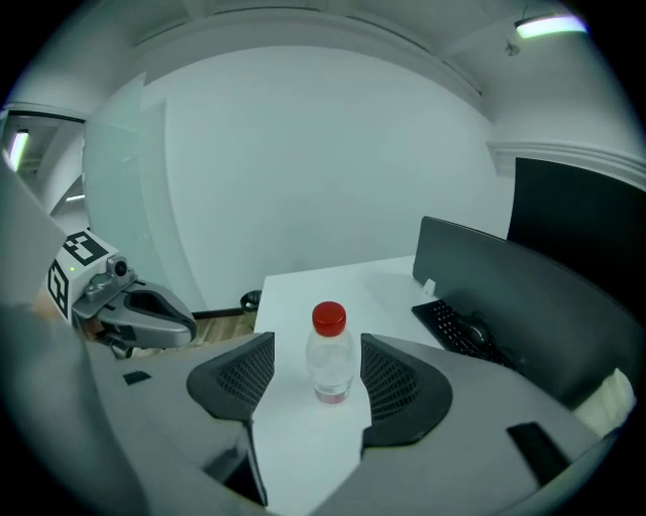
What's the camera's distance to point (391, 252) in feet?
Approx. 5.1 feet.
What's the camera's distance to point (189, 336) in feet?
Approx. 0.4 feet.
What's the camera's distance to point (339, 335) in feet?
Approx. 0.4 feet.
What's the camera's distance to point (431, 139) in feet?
Approx. 3.9 feet.
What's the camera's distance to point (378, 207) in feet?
Approx. 4.4 feet.
